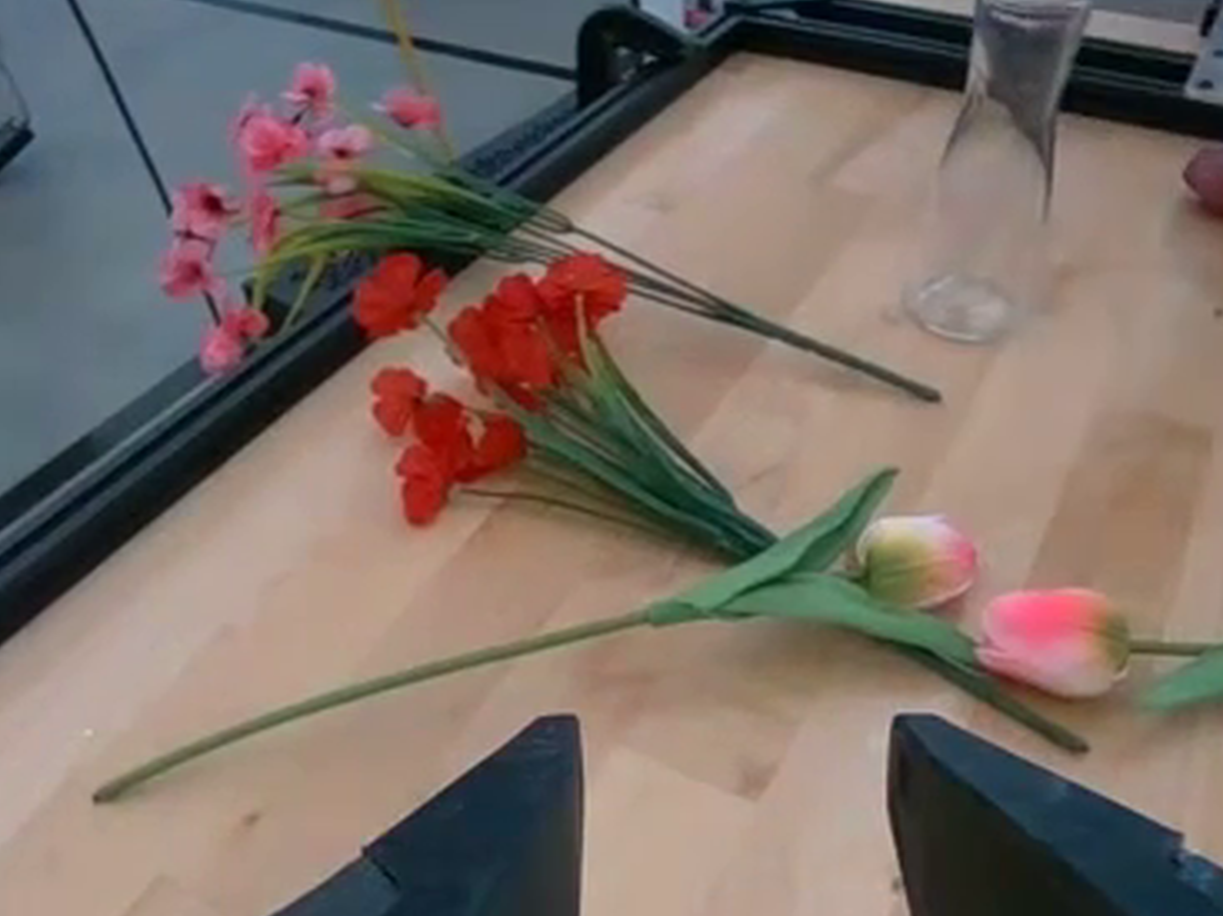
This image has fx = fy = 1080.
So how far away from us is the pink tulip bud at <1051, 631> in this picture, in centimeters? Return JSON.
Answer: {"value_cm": 33.1}
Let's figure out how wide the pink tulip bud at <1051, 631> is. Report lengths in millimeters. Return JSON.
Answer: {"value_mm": 31}
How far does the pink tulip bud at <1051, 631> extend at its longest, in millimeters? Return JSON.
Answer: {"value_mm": 45}
